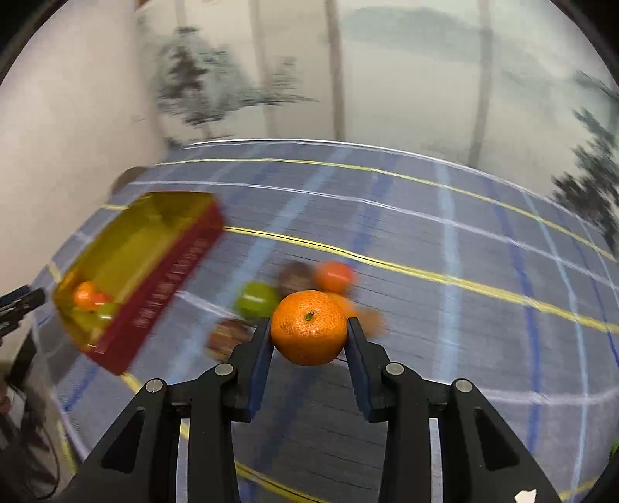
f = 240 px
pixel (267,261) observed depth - 24.9 cm
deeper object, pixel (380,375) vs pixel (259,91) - pixel (259,91)
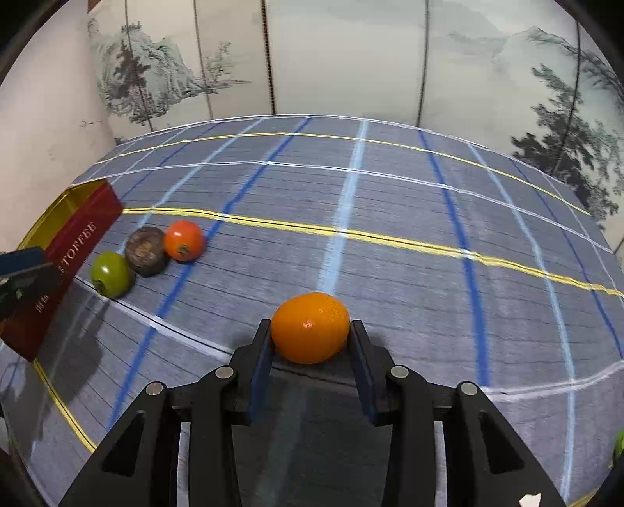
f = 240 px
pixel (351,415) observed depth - 10.0 cm
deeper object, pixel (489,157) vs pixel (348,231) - pixel (489,157)
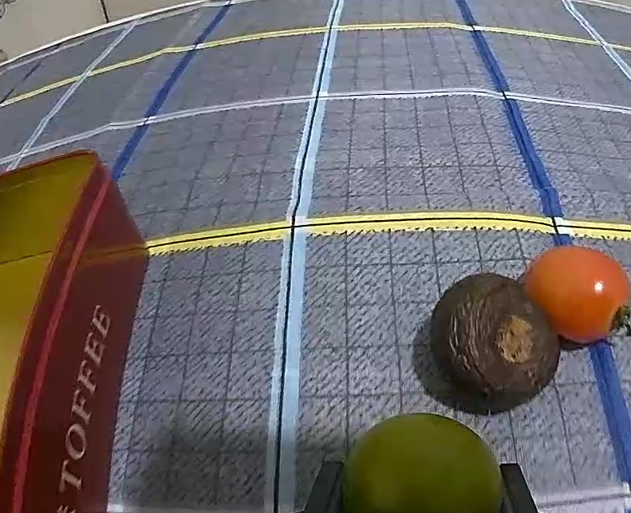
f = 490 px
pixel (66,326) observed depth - 13.0 cm
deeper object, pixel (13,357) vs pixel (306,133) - pixel (306,133)
